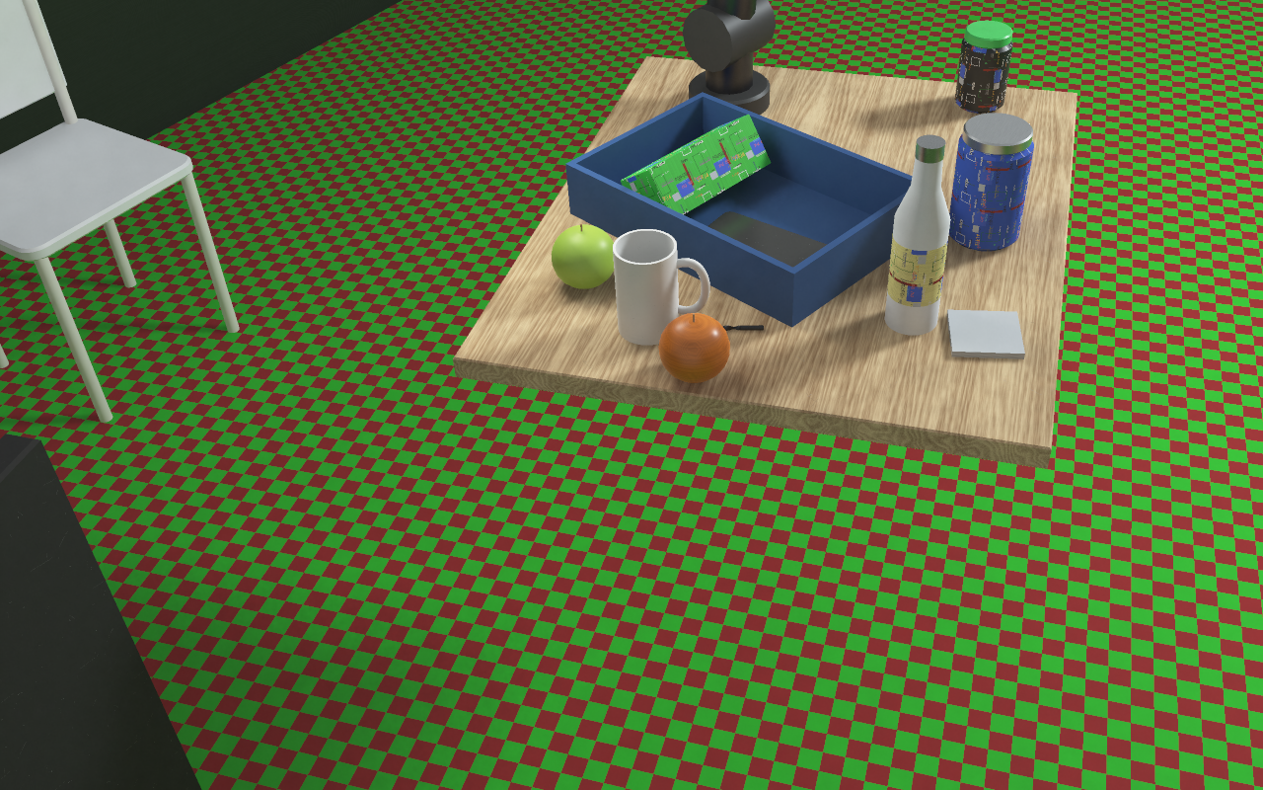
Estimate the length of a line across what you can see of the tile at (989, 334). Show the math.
Physical size ≈ 7.8 cm
Endpoints: (950, 333), (1021, 335)
Size in pixels = √((1021 - 950)² + (335 - 333)²) = 71 px
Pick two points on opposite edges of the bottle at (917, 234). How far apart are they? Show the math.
Physical size ≈ 5.8 cm
Endpoints: (893, 232), (947, 237)
Size in pixels = √((947 - 893)² + (237 - 232)²) = 54 px
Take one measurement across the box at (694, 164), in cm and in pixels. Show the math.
Physical size ≈ 7.2 cm
Endpoints: (684, 146), (711, 196)
Size in pixels = √((711 - 684)² + (196 - 146)²) = 57 px
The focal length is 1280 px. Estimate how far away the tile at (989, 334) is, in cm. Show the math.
Distance = focal length × physical size / size in pixels = 1280 × 7.8 / 71 = 140.6 cm
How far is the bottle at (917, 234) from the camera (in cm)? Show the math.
Distance = focal length × physical size / size in pixels = 1280 × 5.8 / 54 = 137.5 cm
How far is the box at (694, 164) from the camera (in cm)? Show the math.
Distance = focal length × physical size / size in pixels = 1280 × 7.2 / 57 = 161.7 cm
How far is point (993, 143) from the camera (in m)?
1.495
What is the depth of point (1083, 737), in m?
2.107
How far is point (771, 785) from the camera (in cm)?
206.6
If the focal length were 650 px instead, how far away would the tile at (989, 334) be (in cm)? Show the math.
Distance = focal length × physical size / size in pixels = 650 × 7.8 / 71 = 71.4 cm
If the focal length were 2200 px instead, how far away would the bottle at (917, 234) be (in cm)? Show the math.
Distance = focal length × physical size / size in pixels = 2200 × 5.8 / 54 = 236.3 cm
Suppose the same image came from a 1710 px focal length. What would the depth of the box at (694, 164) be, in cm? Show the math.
Distance = focal length × physical size / size in pixels = 1710 × 7.2 / 57 = 216.0 cm
